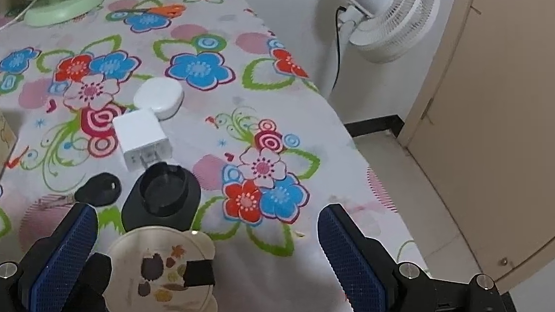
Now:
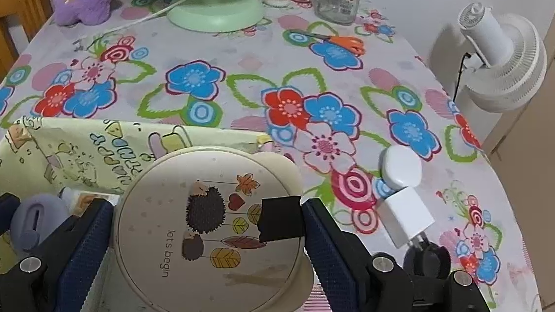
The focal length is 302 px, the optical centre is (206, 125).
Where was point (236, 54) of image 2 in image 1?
[58, 37]
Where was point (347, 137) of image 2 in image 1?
[116, 81]
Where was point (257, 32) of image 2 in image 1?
[85, 17]
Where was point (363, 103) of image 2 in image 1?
[149, 53]
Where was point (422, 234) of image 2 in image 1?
[150, 153]
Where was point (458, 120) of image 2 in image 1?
[277, 54]
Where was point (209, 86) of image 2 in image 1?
[24, 63]
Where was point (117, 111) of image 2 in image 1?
out of view
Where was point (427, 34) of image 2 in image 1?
[303, 0]
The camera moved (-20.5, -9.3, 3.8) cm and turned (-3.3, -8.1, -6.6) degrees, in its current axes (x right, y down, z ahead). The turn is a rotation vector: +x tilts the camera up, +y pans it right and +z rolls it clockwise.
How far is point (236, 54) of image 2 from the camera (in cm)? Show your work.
Match in image 1: (58, 37)
Lens distortion: too large to triangulate
Depth: about 42.0 cm
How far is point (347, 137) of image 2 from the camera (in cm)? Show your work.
Match in image 1: (116, 81)
Lens distortion: too large to triangulate
Depth: about 30.8 cm
